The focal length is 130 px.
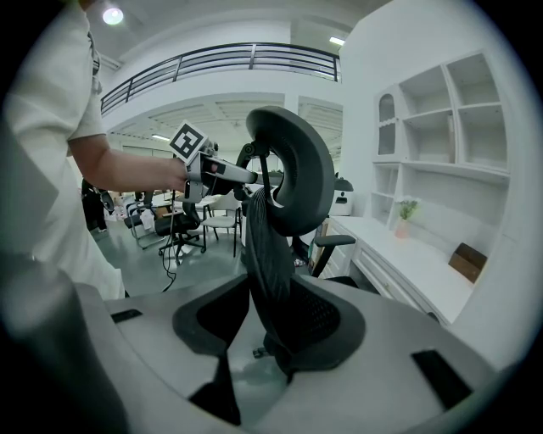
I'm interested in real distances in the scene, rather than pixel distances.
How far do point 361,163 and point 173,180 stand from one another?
181.2cm

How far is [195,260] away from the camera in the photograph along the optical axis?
4.738ft

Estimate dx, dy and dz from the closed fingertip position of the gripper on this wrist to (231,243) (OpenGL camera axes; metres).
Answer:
(-0.637, -0.458, -1.821)

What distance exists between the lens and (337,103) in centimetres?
163.2

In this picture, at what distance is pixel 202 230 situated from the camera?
7.201ft

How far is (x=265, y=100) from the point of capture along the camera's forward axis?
2.147 metres

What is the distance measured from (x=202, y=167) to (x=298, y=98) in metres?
2.255

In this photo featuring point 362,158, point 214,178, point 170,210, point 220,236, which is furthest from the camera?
point 220,236

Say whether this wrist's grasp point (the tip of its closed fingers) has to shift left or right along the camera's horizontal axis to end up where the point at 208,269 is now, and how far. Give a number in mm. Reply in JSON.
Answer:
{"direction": "left", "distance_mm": 741}

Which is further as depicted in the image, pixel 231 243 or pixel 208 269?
pixel 231 243

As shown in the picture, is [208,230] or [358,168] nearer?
[358,168]

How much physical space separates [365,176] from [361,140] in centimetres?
49.1

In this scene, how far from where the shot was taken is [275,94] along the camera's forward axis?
161.5 centimetres

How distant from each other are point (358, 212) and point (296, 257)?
98.7 cm

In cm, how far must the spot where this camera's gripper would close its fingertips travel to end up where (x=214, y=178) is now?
23.0

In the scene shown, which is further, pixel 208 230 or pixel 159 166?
pixel 208 230

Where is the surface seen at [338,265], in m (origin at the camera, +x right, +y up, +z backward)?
(0.491, -0.407, -0.849)

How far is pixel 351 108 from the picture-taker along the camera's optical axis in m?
1.388

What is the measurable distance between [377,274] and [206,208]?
195.9cm

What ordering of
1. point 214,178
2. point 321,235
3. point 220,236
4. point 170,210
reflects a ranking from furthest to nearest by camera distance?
point 220,236 > point 170,210 > point 321,235 > point 214,178

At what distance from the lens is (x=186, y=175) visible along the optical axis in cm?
21.7

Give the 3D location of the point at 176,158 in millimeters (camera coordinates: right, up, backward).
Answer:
(-190, 105, -210)

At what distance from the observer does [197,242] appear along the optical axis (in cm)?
184.9

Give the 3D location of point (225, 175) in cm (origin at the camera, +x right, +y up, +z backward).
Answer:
(-9.8, 7.6, -25.5)

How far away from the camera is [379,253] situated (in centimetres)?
50.0

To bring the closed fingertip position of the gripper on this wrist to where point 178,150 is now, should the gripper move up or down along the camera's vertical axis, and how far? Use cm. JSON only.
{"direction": "up", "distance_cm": 16.3}

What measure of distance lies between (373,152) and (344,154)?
3.216ft
